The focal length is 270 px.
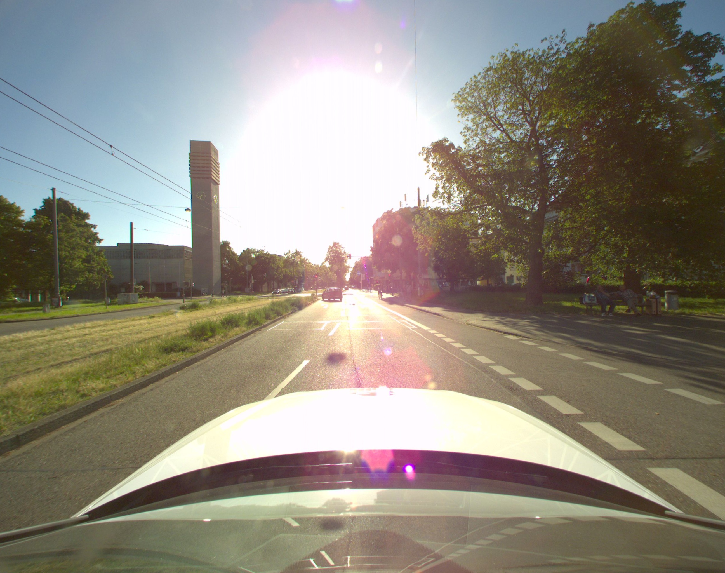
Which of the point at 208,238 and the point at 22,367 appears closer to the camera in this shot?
the point at 22,367

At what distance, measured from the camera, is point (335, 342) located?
24.1ft

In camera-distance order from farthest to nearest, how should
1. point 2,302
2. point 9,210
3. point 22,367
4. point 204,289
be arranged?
point 204,289 → point 9,210 → point 2,302 → point 22,367

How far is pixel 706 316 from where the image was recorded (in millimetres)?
9382

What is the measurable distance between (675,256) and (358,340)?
13.1m

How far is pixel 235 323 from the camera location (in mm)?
9492

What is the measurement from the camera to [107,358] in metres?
5.17

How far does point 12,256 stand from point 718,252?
71.5 m

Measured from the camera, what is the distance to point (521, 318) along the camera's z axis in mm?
10840

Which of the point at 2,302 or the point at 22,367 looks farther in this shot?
the point at 2,302

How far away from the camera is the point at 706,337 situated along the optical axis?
6726 mm

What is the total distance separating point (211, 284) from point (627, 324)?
78.7 metres

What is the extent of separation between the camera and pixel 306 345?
6.77 metres

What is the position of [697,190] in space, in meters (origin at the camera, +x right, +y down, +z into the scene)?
(15.69, -4.44, 12.92)

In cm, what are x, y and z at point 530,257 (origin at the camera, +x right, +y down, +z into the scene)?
(848, -141, 1416)

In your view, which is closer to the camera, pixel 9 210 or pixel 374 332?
pixel 374 332

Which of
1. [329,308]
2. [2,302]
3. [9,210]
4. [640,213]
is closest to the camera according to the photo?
[640,213]

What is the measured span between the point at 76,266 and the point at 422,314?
40.6 meters

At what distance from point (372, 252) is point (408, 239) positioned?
19.5 ft

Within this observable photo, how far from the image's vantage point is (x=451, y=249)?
18.2 m

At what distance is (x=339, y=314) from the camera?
14.9 m

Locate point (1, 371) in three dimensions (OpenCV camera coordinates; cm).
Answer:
(-646, 151, 478)

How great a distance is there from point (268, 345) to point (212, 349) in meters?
1.24
